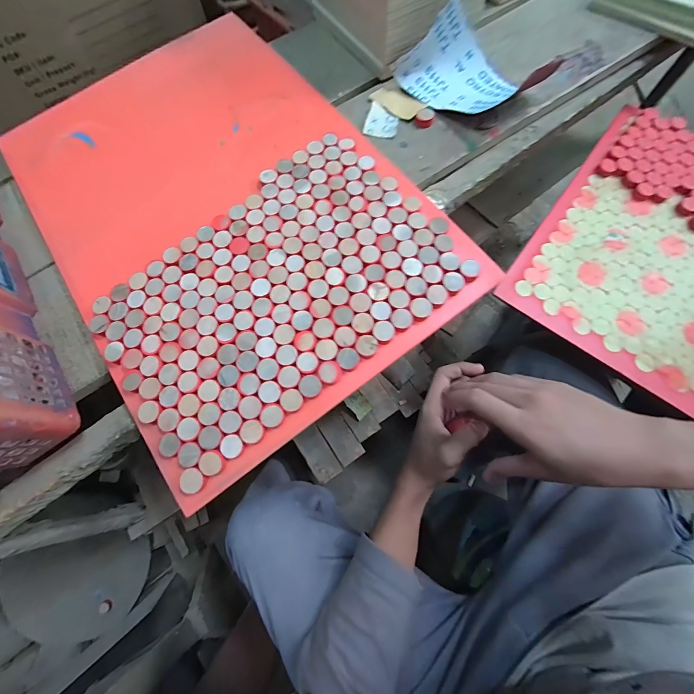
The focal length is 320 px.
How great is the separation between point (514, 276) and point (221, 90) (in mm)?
478

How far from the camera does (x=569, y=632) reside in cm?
33.0

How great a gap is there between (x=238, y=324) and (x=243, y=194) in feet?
0.57

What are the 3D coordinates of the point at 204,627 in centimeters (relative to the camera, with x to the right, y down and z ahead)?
(-28.1, 55.6, 62.8)

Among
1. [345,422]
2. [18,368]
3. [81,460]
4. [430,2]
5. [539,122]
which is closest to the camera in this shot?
[18,368]

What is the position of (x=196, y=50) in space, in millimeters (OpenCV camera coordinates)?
(-226, -446, 476)

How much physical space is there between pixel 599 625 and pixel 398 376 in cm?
41.5

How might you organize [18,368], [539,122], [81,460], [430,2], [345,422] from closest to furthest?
[18,368]
[81,460]
[430,2]
[539,122]
[345,422]

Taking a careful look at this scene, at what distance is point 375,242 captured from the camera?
1.145ft

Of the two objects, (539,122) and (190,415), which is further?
(539,122)

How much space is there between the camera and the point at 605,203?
43.3 centimetres

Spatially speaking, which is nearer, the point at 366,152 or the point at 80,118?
the point at 366,152

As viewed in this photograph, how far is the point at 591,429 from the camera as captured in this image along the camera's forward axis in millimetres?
232

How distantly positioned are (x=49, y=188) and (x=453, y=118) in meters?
0.54

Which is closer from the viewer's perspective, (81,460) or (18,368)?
(18,368)

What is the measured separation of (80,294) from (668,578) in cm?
72.8

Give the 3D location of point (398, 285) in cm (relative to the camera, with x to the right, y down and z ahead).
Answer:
(5.4, -6.4, 33.3)

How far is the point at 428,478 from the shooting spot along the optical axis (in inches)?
12.73

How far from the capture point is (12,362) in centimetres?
29.1

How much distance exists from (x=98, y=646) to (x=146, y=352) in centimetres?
85.6

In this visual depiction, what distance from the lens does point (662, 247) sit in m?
0.41

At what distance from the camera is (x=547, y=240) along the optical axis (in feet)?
1.38

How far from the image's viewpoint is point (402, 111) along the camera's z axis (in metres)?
0.42
